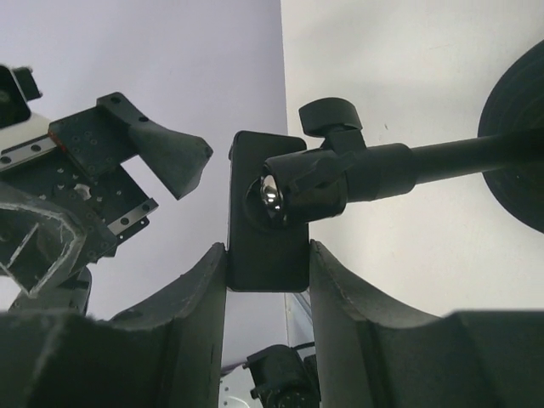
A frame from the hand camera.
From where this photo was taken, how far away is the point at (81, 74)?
Relative to the camera, the point at (81, 74) sits at a depth of 0.549m.
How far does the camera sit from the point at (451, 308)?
Seen from the camera, the point at (451, 308) lies at a depth of 0.283m.
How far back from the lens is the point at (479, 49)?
In camera coordinates, the point at (479, 49) has a depth of 0.222m.
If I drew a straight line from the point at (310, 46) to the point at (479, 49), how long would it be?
Straight-line distance, the point at (310, 46) to the point at (479, 49): 0.286m.
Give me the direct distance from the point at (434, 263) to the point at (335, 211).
The distance of the point at (434, 263) from the point at (335, 211) is about 0.219m.
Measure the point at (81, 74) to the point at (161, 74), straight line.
The direct distance between the point at (81, 74) and the point at (161, 74) works out to 0.128m.
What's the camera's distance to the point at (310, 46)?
From the lens, the point at (310, 46) is about 0.466m away.
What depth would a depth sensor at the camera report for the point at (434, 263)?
The point at (434, 263) appears at a camera distance of 0.295m.
